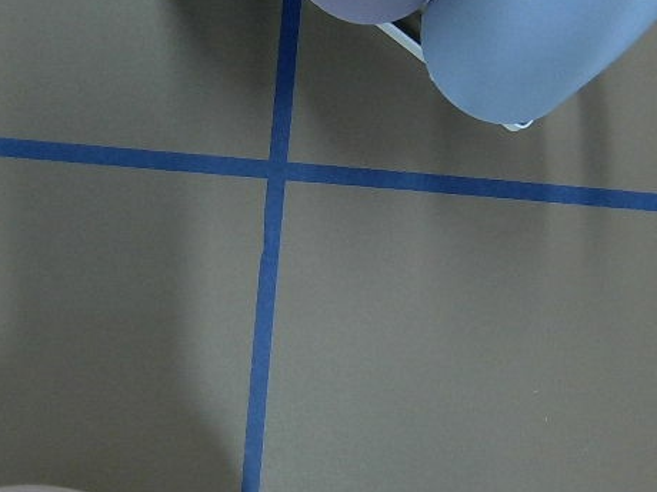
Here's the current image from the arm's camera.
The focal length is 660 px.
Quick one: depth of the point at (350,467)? roughly 37.2 centimetres
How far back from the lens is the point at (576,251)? roughly 37.3 centimetres
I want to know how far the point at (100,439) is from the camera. roughly 36.4 centimetres
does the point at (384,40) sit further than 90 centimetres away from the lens no
